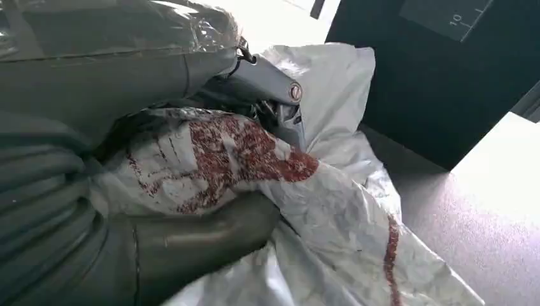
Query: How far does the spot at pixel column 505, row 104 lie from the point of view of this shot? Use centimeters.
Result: Estimated at 19.6 cm.
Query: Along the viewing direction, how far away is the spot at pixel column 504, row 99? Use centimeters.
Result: About 19.5 cm from the camera.
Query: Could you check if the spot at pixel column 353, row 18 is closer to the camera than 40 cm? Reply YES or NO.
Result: YES.
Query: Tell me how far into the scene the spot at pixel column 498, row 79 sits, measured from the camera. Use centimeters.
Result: Estimated at 19.2 cm.
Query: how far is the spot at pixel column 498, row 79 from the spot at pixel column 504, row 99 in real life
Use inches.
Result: 0.6 in
